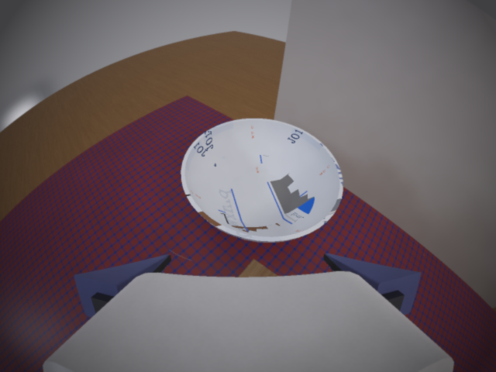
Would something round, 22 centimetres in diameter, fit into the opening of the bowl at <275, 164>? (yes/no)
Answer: No
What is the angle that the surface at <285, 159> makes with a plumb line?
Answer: 40 deg
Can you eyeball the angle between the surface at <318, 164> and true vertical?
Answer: 31 deg
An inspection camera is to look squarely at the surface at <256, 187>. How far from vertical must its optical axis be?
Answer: 0 deg
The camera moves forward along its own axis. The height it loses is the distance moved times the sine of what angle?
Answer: 51 deg
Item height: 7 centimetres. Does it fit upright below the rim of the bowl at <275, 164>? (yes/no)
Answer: No
